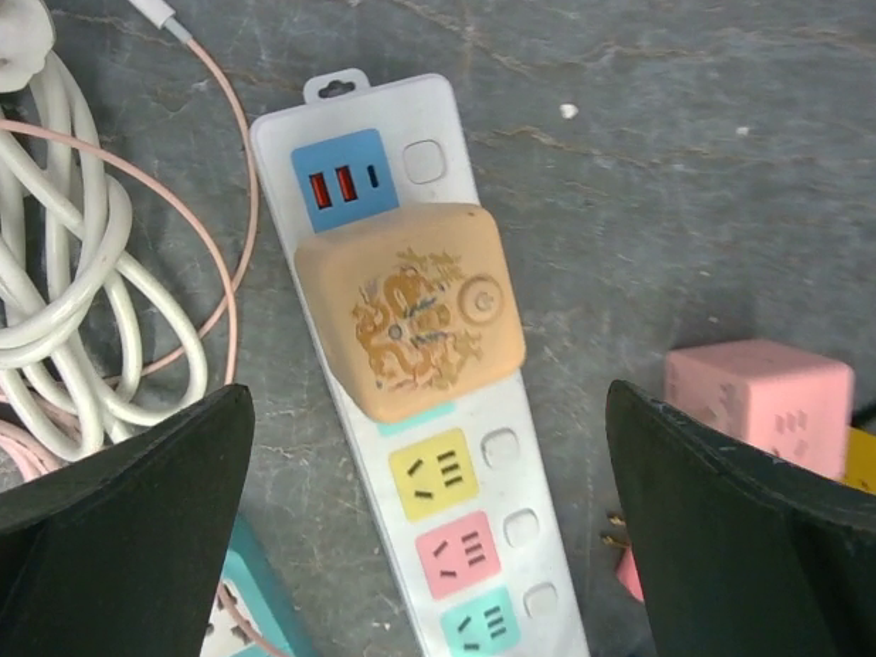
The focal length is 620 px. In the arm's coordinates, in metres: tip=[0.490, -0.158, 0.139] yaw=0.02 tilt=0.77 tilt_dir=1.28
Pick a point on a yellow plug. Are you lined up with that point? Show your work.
Yellow plug: pixel (401, 274)
Spot straight below the gripper: (396, 370)
Offset right in the picture ~ 0.003 m
Offset up in the picture ~ 0.028 m
Picture right, in the arm's axes = (cos(yaw), sin(yaw)) = (cos(0.02), sin(0.02)) = (1.000, 0.020)
Picture up, in the arm's axes = (-sin(yaw), cos(yaw)) = (-0.020, 1.000)
Move = offset right * picture right + offset up * picture up = 0.003 * (1.000, 0.020) + 0.028 * (-0.020, 1.000) = (0.002, 0.028) m
New position = tip + move = (0.490, -0.158) + (0.002, 0.028) = (0.492, -0.130) m
Length of the move = sqrt(0.002**2 + 0.028**2) = 0.028 m
Lined up (within 0.02 m)? 0.028 >= 0.02, so no
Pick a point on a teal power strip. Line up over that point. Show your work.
Teal power strip: pixel (247, 572)
Spot straight below the gripper: (396, 370)
Offset right in the picture ~ -0.048 m
Offset up in the picture ~ -0.095 m
Picture right, in the arm's axes = (cos(yaw), sin(yaw)) = (cos(0.02), sin(0.02)) = (1.000, 0.020)
Picture up, in the arm's axes = (-sin(yaw), cos(yaw)) = (-0.020, 1.000)
Move = offset right * picture right + offset up * picture up = -0.048 * (1.000, 0.020) + (-0.095) * (-0.020, 1.000) = (-0.046, -0.096) m
New position = tip + move = (0.490, -0.158) + (-0.046, -0.096) = (0.444, -0.254) m
Length of the move = sqrt((-0.046)**2 + (-0.096)**2) = 0.106 m
Lined up before moving (within 0.02 m)? 0.106 >= 0.02, so no
